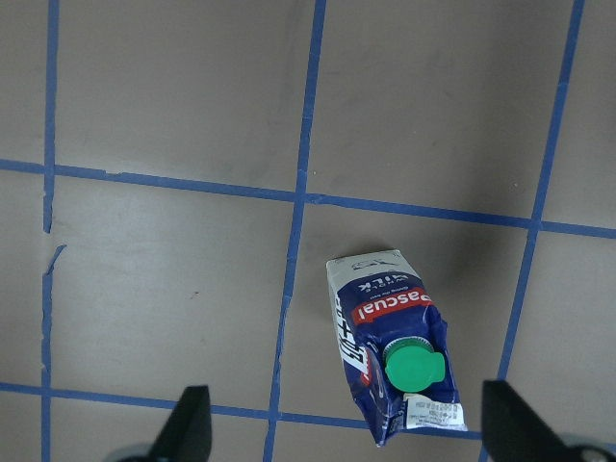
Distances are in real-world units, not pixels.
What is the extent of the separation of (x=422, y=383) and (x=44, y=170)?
396mm

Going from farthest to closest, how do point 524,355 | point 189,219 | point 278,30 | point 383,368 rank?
point 524,355, point 189,219, point 278,30, point 383,368

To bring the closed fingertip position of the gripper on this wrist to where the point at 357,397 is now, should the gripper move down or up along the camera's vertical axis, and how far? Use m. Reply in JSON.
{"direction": "down", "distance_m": 0.059}

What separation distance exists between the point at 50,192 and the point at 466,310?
0.436 m

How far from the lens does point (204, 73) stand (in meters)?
0.417

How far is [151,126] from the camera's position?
1.398 feet

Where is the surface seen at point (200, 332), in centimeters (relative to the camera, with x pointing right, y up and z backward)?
(-11.8, -10.9, -46.6)

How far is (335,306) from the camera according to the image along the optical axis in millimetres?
360

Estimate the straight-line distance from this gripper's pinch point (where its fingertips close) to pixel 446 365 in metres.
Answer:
0.130

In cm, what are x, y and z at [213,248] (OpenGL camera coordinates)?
(-10.2, -2.1, -44.9)

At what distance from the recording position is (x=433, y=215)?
0.445 meters

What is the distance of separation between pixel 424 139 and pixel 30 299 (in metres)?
0.432

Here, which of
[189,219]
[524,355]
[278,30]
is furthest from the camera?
[524,355]

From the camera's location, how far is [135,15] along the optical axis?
40.7 centimetres

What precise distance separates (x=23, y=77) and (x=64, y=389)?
0.321m

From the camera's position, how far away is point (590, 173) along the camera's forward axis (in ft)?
1.438

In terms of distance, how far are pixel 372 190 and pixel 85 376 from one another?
36.2 cm

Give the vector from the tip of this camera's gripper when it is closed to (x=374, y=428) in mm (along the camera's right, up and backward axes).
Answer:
(27, -66, -119)

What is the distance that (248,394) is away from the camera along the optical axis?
479 millimetres

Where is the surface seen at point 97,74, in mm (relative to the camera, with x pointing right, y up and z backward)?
(-203, 144, -416)

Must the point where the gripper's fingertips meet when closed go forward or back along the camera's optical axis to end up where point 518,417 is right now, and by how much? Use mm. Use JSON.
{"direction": "back", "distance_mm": 39}

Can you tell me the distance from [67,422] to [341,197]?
0.385 m

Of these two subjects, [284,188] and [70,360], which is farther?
[70,360]

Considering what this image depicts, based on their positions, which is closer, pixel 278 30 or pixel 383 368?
pixel 383 368

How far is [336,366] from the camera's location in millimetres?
474

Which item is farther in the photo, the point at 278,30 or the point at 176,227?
the point at 176,227

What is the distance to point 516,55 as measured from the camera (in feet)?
1.367
